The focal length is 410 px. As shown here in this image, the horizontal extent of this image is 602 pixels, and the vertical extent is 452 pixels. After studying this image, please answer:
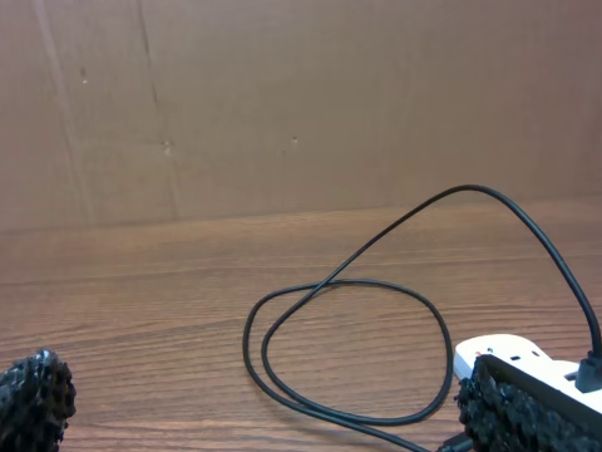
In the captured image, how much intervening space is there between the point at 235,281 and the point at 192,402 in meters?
0.171

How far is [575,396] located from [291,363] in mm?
198

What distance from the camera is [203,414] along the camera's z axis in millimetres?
304

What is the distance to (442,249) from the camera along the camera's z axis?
51.4cm

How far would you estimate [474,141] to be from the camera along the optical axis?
607mm

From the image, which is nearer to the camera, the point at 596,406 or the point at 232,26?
the point at 596,406

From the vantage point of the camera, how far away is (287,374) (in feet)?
1.108

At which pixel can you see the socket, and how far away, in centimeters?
(516, 349), 31.9 centimeters

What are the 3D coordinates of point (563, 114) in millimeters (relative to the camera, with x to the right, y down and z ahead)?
(371, -157, 596)

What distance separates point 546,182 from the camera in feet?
2.090

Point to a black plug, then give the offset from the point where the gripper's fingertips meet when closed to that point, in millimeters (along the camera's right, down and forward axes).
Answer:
(595,369), offset (175, 48, 149)

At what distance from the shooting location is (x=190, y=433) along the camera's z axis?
29.0 cm

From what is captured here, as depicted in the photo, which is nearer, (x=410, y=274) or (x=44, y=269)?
(x=410, y=274)

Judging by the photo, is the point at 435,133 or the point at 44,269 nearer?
the point at 44,269

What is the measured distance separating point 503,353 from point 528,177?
40.6 cm

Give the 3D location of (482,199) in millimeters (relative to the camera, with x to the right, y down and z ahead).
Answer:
(275, -41, 638)

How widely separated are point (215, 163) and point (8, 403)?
1.838ft

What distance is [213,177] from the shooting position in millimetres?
617

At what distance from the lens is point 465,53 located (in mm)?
557

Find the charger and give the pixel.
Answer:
(465, 188)
